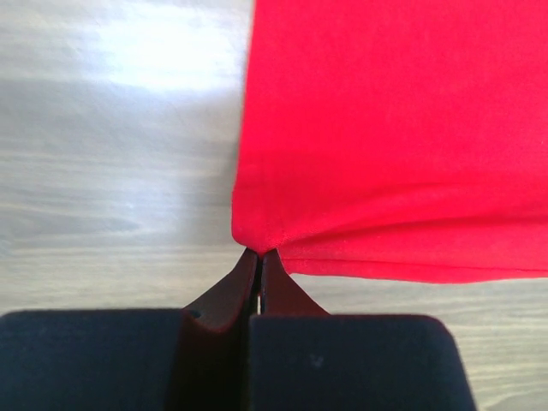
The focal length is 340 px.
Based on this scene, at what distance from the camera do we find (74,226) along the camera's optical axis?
198 mm

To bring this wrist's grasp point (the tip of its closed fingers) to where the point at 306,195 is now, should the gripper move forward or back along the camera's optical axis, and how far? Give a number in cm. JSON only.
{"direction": "forward", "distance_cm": 5.7}

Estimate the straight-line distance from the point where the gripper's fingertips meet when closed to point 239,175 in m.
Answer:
0.066

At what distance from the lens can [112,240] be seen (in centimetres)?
20.3

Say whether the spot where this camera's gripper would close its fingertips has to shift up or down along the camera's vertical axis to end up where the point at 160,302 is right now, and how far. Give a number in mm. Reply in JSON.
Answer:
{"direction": "down", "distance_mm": 43}

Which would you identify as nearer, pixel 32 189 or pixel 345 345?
pixel 345 345

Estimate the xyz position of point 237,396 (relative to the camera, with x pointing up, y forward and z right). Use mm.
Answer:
(-38, 68, -8)

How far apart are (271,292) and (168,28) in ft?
0.500

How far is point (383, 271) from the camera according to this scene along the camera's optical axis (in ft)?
0.755

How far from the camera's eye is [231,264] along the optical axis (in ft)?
0.714

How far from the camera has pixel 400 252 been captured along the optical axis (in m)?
0.219

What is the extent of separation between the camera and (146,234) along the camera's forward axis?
204mm

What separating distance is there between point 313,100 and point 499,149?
0.385 ft

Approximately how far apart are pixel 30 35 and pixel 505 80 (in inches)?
10.00

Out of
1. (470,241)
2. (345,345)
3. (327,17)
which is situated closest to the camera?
(345,345)

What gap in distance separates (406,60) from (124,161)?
6.54 inches

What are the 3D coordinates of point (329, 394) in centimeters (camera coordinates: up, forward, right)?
(-1.6, 2.8, 0.5)

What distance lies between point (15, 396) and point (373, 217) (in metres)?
0.201

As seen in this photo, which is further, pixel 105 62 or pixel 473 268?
pixel 473 268

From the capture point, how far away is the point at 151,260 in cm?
21.0

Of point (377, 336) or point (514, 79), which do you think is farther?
point (514, 79)

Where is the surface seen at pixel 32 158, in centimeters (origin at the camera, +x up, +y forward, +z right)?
(2.8, 18.3, -13.5)

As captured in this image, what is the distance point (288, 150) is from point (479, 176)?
12.0 centimetres

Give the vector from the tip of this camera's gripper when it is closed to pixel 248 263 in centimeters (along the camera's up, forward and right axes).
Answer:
(0.0, -3.2, -0.3)

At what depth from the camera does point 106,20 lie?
6.60 inches

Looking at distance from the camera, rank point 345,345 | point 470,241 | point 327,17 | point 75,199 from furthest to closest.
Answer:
point 470,241, point 75,199, point 327,17, point 345,345

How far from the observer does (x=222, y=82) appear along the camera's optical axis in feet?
0.602
